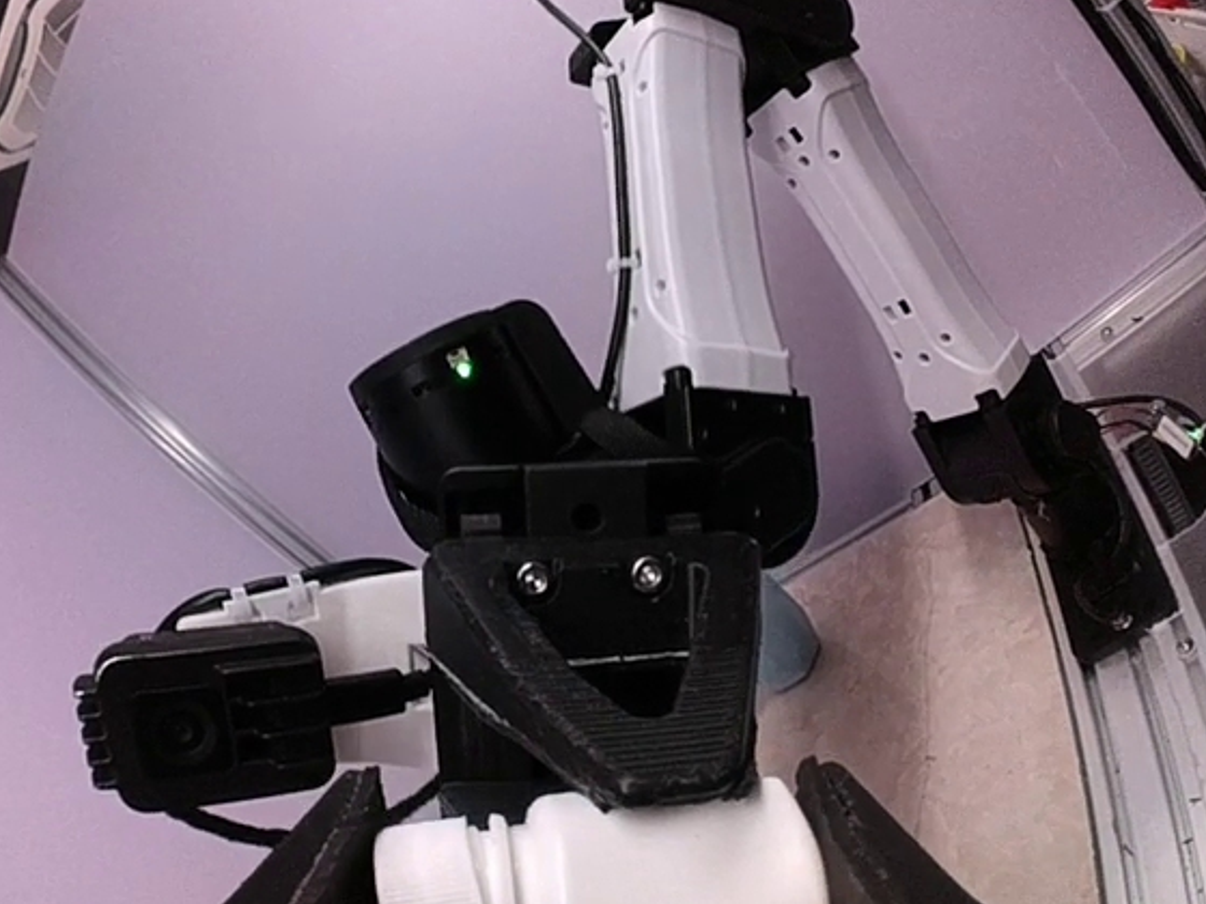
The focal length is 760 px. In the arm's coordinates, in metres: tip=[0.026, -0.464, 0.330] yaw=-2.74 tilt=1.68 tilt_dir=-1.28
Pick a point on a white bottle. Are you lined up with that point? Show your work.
White bottle: pixel (718, 870)
Spot straight below the gripper: (593, 805)
Error right in the picture ≈ 0.012 m
Error up in the picture ≈ -0.015 m
Picture right, in the arm's axes = (cos(yaw), sin(yaw)) = (cos(-2.74), sin(-2.74)) = (-0.920, -0.391)
Picture up, in the arm's axes = (-sin(yaw), cos(yaw)) = (0.391, -0.920)
Move = error right × picture right + error up × picture up = 0.012 × (-0.920, -0.391) + (-0.015) × (0.391, -0.920) = (-0.017, 0.009) m
New position = tip + move = (0.026, -0.464) + (-0.017, 0.009) = (0.009, -0.455) m
Distance to move = √((-0.017)² + 0.009²) = 0.019 m
Lined up (within 0.02 m)? 0.019 < 0.02, so yes
